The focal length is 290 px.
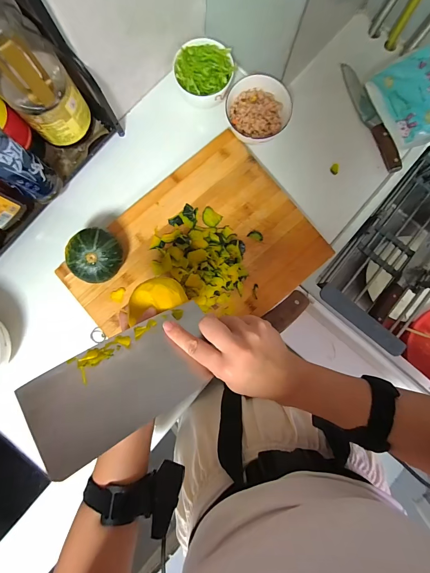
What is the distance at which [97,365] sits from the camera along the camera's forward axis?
0.270m

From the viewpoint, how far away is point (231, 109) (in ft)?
1.666

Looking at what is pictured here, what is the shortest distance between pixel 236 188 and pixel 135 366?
378 mm

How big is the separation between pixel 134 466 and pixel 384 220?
0.642m

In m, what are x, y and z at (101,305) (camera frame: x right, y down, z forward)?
(-0.204, 0.034, 0.520)

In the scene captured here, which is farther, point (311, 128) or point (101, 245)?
point (311, 128)

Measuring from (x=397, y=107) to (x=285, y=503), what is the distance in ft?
2.103

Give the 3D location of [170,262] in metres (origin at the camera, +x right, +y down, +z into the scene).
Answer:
(-0.079, -0.041, 0.507)

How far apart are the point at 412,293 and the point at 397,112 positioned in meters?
0.361

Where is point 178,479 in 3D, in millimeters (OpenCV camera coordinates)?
(-43, 227, 339)

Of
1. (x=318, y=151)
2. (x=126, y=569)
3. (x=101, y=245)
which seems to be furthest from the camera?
(x=318, y=151)

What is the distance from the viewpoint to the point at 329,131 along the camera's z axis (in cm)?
56.5

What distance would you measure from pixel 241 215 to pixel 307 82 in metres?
0.298

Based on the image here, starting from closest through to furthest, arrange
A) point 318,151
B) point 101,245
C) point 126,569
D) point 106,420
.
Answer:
point 106,420
point 126,569
point 101,245
point 318,151

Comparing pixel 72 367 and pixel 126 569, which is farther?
pixel 126 569

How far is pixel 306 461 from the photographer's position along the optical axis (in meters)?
0.336

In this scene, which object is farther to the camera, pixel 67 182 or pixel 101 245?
pixel 67 182

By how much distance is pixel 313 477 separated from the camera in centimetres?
30.5

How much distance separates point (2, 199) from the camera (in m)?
0.454

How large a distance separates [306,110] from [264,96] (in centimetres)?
10.6

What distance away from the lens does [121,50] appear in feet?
1.416

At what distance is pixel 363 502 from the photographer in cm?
26.3

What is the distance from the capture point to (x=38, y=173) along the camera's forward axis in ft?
1.493
